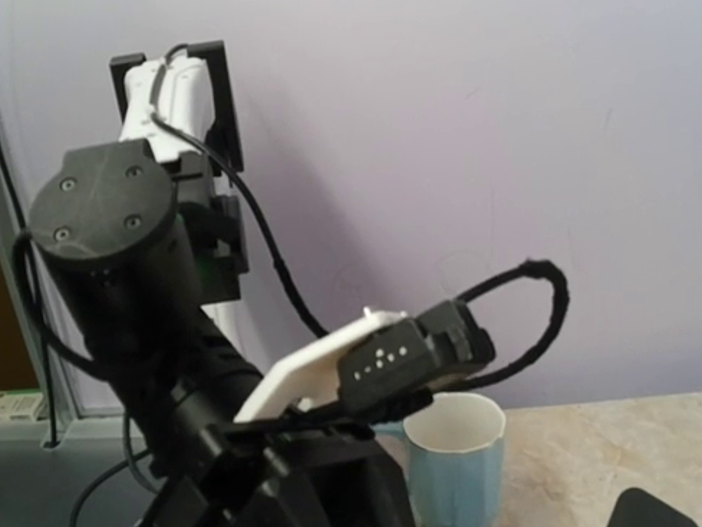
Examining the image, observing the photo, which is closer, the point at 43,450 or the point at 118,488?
the point at 118,488

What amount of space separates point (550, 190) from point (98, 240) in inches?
21.86

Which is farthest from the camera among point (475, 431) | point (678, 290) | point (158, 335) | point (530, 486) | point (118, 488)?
point (678, 290)

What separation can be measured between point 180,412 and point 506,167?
1.649ft

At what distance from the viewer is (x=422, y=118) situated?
2.280 ft

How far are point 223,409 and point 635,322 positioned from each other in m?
0.614

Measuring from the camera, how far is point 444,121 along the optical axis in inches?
27.39

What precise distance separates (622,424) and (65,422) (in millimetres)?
620

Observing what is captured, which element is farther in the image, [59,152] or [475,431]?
[59,152]

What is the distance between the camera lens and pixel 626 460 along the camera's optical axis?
26.40 inches

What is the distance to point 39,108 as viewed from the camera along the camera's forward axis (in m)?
0.698

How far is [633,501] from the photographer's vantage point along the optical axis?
17.48 inches

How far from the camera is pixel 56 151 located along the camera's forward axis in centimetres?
71.6

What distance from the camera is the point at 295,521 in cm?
23.5

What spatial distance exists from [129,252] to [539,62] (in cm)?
52.4

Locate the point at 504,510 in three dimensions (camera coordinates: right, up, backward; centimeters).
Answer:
(13.8, -22.1, -62.8)

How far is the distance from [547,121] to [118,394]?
51.8 cm

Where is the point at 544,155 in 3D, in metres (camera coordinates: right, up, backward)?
(0.191, 0.106, -0.707)

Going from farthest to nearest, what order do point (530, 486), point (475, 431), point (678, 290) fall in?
point (678, 290) → point (530, 486) → point (475, 431)

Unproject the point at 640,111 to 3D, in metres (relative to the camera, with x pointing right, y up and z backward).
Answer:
(0.283, 0.150, -0.684)

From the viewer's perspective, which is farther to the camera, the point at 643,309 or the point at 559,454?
the point at 643,309

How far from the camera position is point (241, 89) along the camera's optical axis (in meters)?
0.688

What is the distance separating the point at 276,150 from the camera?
712 millimetres
